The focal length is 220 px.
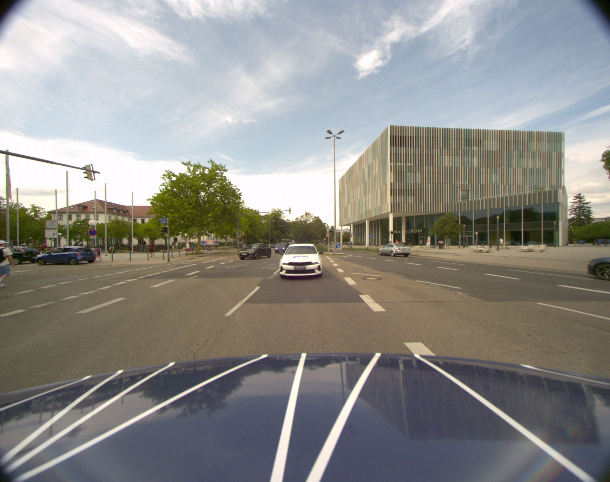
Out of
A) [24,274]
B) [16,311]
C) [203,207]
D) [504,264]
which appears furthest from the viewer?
[203,207]

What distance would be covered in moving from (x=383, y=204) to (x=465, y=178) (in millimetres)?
19901

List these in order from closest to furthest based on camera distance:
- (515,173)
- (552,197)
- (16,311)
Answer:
(16,311) → (552,197) → (515,173)

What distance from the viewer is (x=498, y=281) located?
8.89m

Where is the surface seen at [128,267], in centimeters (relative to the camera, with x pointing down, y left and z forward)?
(200, 1312, 1621)

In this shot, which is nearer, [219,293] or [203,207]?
[219,293]

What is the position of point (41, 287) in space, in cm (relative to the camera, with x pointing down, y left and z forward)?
(194, 1099, 909)

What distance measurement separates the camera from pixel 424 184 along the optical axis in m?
51.2

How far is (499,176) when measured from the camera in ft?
174

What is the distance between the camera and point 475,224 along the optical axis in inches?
1883

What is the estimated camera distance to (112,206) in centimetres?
7437

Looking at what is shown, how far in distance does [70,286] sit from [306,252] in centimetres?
1058

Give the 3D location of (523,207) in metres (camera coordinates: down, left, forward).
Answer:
(-6.42, -41.76, 42.15)

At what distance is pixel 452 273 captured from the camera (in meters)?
11.1

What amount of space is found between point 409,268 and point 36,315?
15161 millimetres

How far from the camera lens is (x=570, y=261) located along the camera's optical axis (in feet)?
50.7

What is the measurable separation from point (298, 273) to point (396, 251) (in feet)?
56.3

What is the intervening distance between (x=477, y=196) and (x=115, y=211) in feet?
355

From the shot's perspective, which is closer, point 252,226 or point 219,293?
point 219,293

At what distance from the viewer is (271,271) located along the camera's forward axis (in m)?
12.2

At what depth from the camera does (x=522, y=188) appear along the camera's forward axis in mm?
53510

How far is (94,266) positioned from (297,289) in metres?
19.6

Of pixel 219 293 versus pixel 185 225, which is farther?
pixel 185 225
